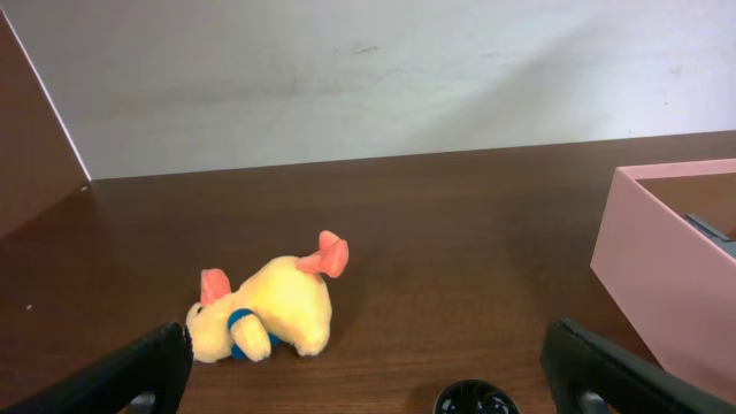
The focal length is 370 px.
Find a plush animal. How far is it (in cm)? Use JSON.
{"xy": [277, 311], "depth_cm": 28.7}
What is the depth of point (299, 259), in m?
0.316
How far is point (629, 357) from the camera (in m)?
0.070
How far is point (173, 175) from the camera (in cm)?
65.3
